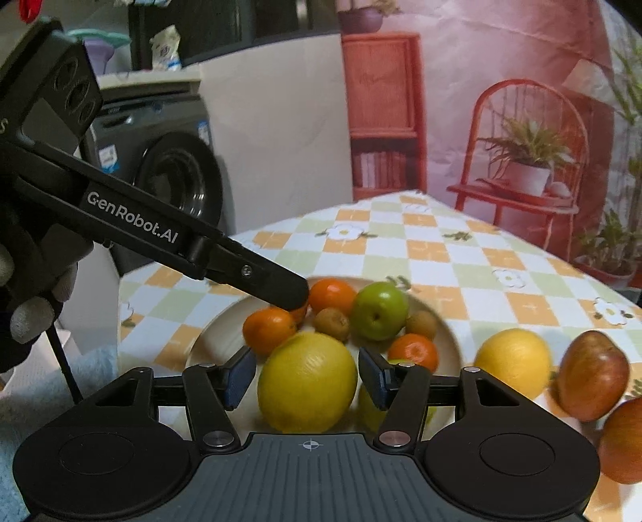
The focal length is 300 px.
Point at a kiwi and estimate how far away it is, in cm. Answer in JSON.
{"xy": [331, 321], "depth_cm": 22.7}
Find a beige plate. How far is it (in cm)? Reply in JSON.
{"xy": [219, 341], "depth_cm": 23.5}
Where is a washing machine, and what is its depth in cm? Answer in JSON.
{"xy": [152, 142], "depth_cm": 83.8}
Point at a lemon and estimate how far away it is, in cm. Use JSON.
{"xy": [516, 355], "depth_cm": 15.0}
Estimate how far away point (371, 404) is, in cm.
15.0
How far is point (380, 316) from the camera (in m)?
0.216
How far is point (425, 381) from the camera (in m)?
0.083
